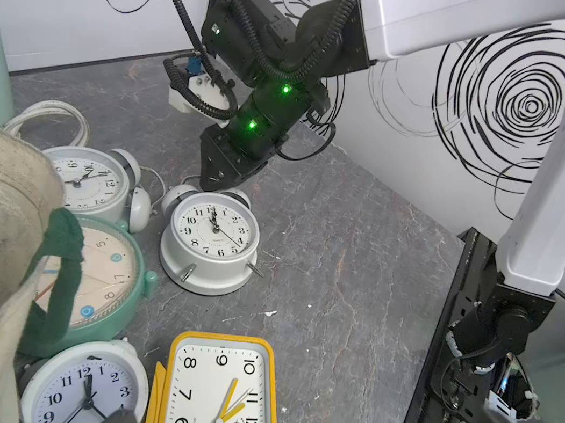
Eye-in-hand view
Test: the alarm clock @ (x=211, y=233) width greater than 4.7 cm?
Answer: yes
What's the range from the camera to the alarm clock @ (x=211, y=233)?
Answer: Relative to the camera, the alarm clock @ (x=211, y=233) sits at a depth of 42.2 cm.
